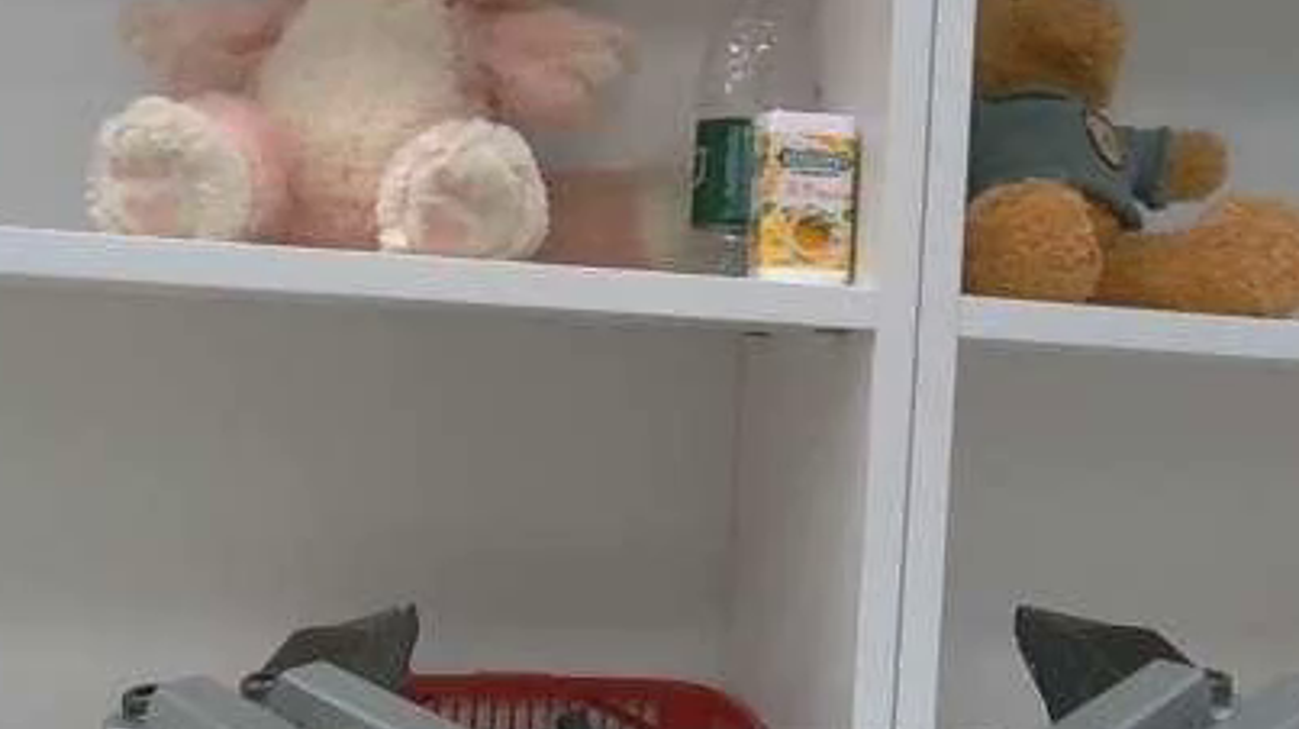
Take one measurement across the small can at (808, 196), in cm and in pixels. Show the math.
Physical span ≈ 4.6 cm
Opposite edges: (756, 195), (856, 198)
Apparent span = √((856 − 756)² + (198 − 195)²) = 100 px
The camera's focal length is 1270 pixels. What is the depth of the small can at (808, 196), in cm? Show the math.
Depth = focal length × physical span ÷ apparent span = 1270 × 4.6 ÷ 100 = 58.4 cm
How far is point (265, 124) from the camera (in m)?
0.582
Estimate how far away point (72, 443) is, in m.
0.712
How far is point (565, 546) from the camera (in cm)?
76.2
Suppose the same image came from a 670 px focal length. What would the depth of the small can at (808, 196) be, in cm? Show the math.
Depth = focal length × physical span ÷ apparent span = 670 × 4.6 ÷ 100 = 30.8 cm
